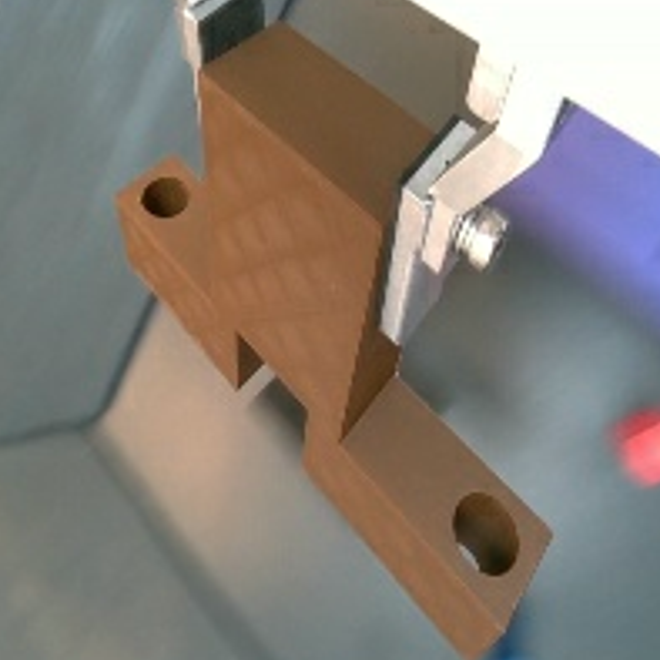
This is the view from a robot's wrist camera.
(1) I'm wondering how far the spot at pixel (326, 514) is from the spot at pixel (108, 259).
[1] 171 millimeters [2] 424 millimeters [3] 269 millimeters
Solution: 3
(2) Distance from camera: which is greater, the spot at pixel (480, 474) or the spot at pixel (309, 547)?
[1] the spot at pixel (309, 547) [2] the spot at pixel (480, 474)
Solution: 1
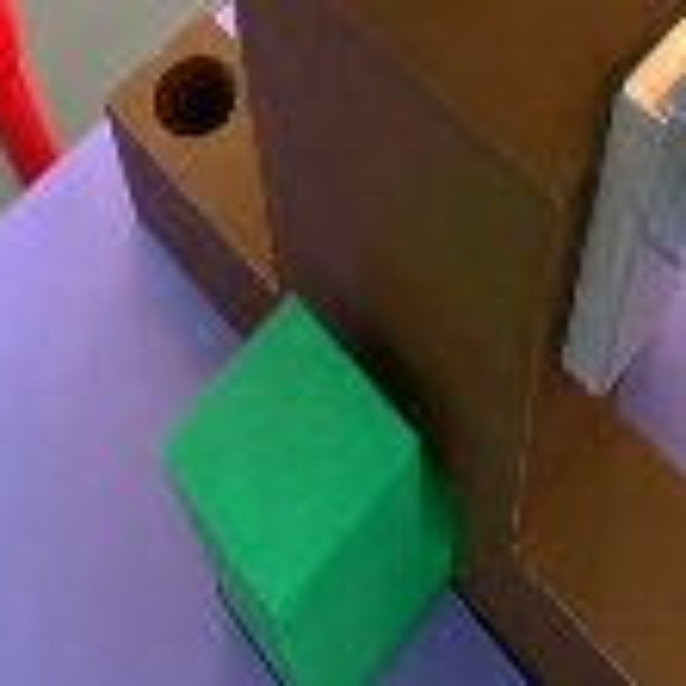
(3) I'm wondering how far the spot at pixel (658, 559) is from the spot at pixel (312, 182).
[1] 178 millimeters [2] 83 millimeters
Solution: 2
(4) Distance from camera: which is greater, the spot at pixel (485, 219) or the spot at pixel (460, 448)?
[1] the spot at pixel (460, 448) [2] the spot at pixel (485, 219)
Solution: 1
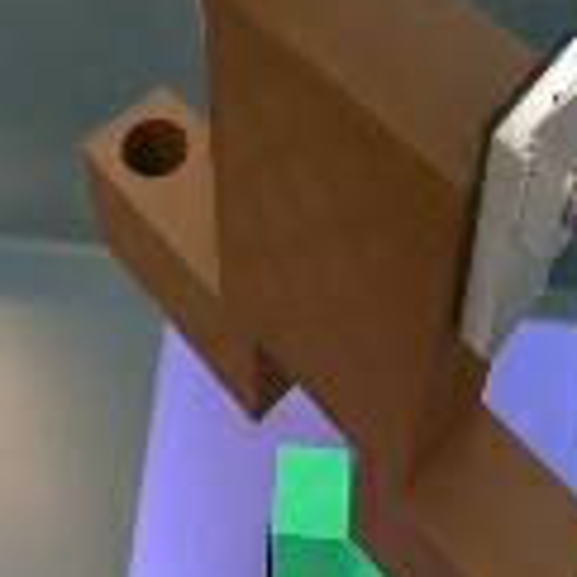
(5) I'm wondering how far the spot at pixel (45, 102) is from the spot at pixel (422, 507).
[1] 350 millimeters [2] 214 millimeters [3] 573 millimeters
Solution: 1
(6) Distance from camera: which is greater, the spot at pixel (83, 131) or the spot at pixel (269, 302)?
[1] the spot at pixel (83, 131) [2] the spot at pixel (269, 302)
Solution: 1
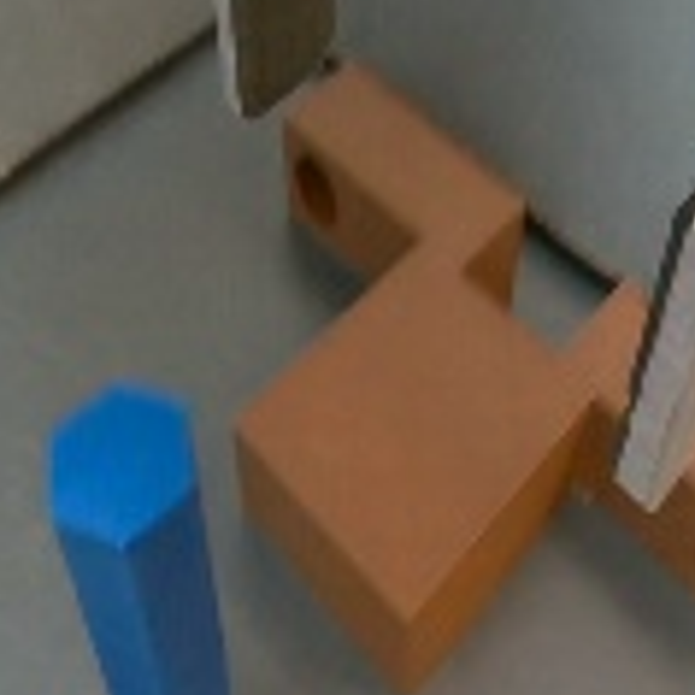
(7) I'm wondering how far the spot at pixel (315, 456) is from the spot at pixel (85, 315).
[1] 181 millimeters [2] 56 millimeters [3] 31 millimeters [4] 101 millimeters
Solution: 4
